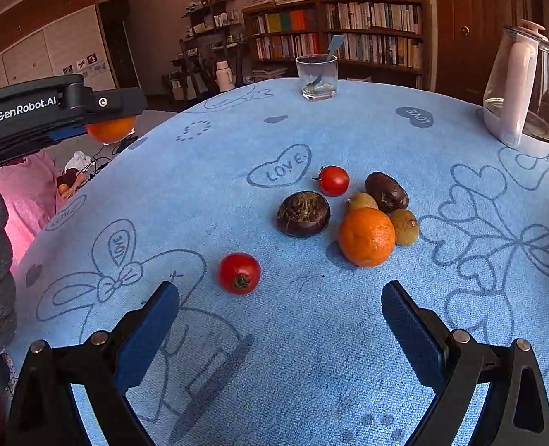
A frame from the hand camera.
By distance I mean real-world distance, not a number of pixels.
Q1. How far is it from the spot at (355, 92) over to the spot at (216, 5)?
A1. 280.3 centimeters

Q2. How far is the spot at (355, 92) from me, looking through this camera?
A2. 40.7 centimeters

Q3. How much distance separates the camera from the spot at (414, 339)?
A3. 7.4 centimeters

Q4. What depth would a depth sensor at the camera report for the spot at (326, 302)?
A4. 15.6 centimeters

Q5. Kindly provide the distance between the spot at (326, 302) and the spot at (311, 106).
A5. 32.8 centimeters

Q6. i need the depth for the spot at (216, 5)
A6. 199.0 centimeters

